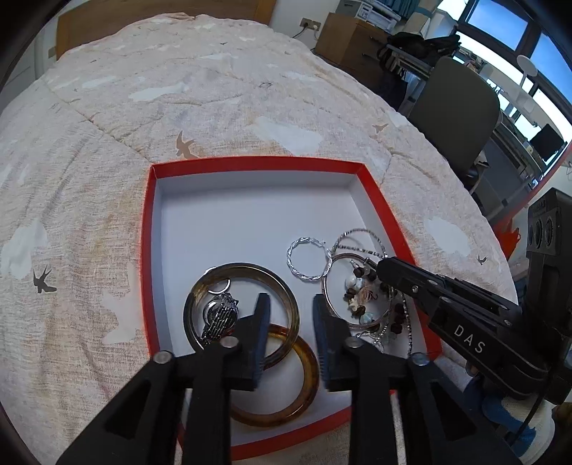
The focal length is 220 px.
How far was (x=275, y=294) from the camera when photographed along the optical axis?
6.34 inches

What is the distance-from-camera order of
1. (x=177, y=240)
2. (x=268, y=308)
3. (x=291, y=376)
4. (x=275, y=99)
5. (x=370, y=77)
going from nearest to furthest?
(x=268, y=308) → (x=291, y=376) → (x=177, y=240) → (x=275, y=99) → (x=370, y=77)

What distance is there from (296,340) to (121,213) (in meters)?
0.176

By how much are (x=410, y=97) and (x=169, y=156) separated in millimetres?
1855

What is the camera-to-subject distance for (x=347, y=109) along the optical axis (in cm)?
37.5

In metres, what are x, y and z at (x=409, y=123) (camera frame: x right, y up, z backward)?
(0.295, 0.297, -0.427)

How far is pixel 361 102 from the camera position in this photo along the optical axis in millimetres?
411

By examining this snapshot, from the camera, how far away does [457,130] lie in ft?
2.173

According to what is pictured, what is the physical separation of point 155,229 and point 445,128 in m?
1.102

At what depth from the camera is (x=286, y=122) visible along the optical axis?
0.282m

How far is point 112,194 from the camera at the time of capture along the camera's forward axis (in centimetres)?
15.2

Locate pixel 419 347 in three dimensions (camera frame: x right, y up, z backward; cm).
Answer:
(11.9, -9.5, -16.0)

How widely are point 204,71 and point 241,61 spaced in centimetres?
15.6

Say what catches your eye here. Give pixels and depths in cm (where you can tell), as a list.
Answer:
- wooden cabinet (350, 39)
- red-rimmed box (257, 163): 17.8 cm
- thin metal bangle (327, 286)
- twisted silver hoop (291, 265)
- silver watch (220, 315): 13.5 cm
- office chair (458, 118): 63.1 cm

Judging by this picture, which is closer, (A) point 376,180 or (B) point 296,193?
(B) point 296,193

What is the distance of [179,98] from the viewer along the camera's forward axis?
0.871ft

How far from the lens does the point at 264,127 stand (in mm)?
258

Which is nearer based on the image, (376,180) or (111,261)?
(111,261)
